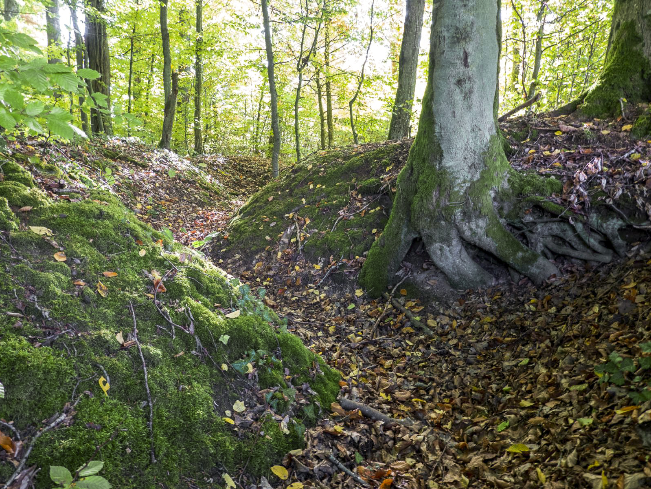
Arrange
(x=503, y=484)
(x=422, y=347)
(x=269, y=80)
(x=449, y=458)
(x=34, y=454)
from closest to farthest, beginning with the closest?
1. (x=34, y=454)
2. (x=503, y=484)
3. (x=449, y=458)
4. (x=422, y=347)
5. (x=269, y=80)

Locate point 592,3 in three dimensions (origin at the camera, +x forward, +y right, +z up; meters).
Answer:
(10.00, 6.95, 6.26)

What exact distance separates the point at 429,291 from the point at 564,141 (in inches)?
113

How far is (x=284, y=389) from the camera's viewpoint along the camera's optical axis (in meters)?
3.23

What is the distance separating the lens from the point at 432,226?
502 centimetres

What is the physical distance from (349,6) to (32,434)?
42.2 ft

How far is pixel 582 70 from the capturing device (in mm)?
10007

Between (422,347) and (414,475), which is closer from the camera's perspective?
(414,475)

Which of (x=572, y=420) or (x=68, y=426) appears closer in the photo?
(x=68, y=426)

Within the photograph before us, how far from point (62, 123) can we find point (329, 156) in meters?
6.33

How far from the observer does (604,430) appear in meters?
2.36

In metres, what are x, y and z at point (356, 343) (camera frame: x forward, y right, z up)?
(4.64, 0.37, -1.18)

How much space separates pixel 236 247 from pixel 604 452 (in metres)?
6.09

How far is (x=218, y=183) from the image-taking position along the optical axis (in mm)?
13679

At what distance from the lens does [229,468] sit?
8.46 feet

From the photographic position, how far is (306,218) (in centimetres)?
712

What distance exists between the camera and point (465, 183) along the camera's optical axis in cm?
485

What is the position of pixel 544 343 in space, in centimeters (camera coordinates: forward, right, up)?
(365, 207, -93)

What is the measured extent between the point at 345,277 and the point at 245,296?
2.05 m

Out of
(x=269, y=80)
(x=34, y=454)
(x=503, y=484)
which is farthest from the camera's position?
(x=269, y=80)

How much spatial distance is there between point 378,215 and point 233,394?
3969mm

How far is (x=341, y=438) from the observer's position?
3089 mm

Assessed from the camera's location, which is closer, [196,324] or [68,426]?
[68,426]
